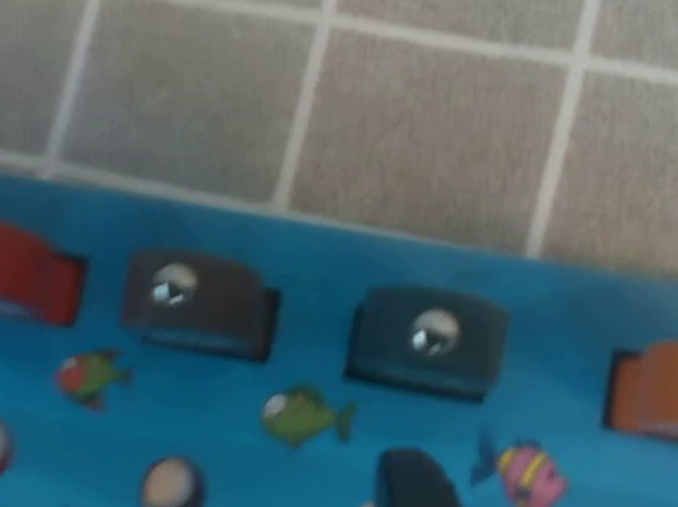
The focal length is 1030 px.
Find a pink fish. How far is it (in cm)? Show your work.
Location: (533, 480)
Edges: (507, 495), (535, 442)
Apparent size = √((535 - 507)² + (495 - 442)²) = 60 px
True size ≈ 1.0 cm
Depth = focal length · true size / apparent size = 1030 · 1.0 / 60 = 17.2 cm
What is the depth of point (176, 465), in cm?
19.2
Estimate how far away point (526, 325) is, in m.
0.184
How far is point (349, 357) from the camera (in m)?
0.189
